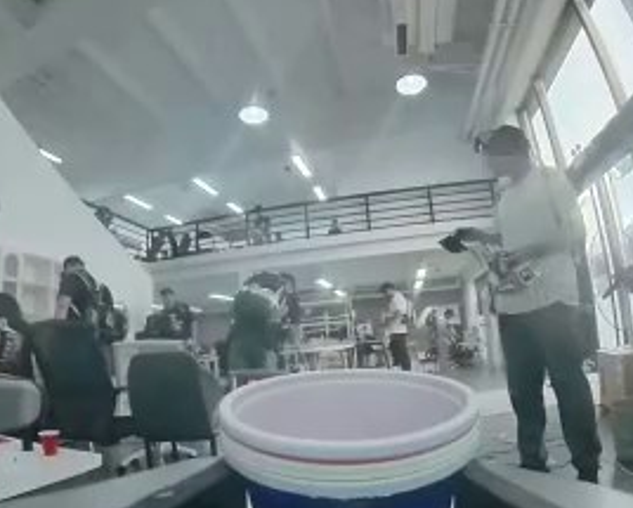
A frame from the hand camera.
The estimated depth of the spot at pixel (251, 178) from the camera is 737.5 centimeters.
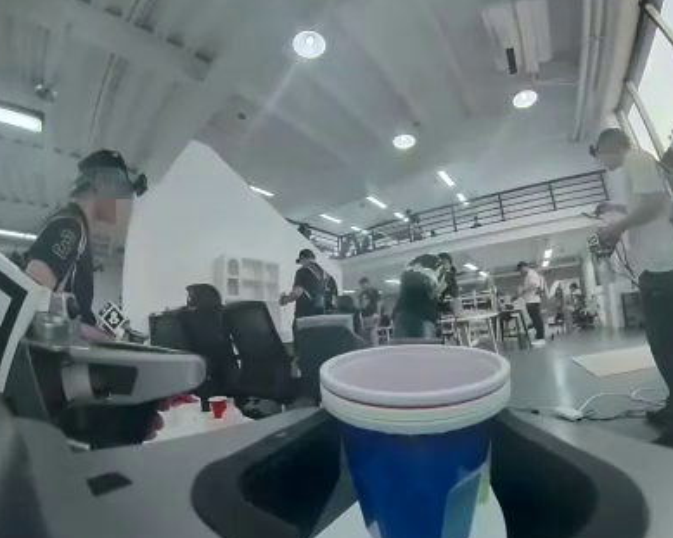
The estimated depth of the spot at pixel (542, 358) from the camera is 264.5 centimeters.
